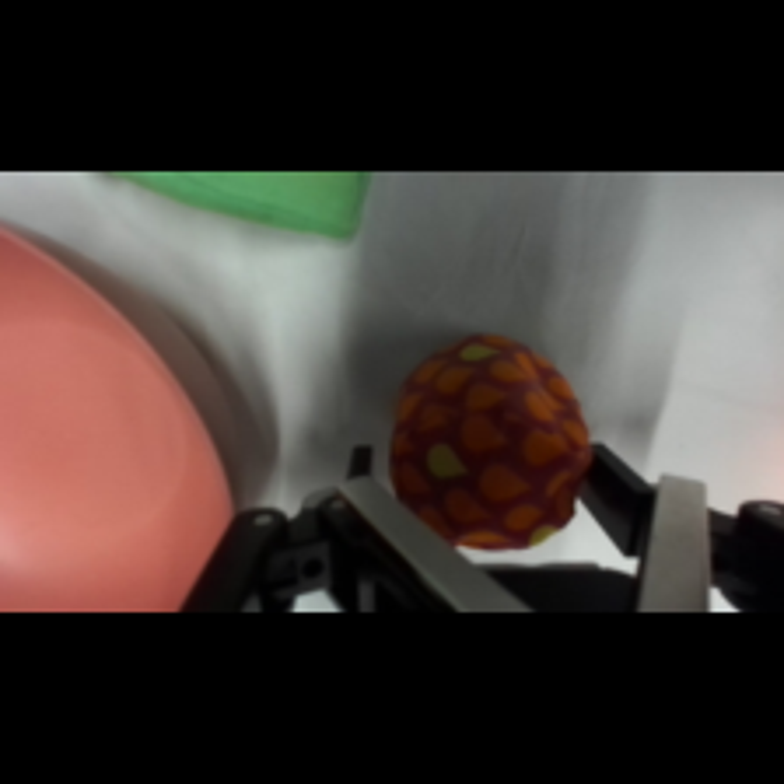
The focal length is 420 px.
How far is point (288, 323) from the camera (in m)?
0.158
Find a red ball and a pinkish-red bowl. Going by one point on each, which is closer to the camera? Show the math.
Red ball: pixel (491, 439), depth ≈ 12.1 cm
Pinkish-red bowl: pixel (96, 456), depth ≈ 17.2 cm
Comparison: 12.1 < 17.2
Closer: red ball
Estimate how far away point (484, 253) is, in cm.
15.3
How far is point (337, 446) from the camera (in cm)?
17.2
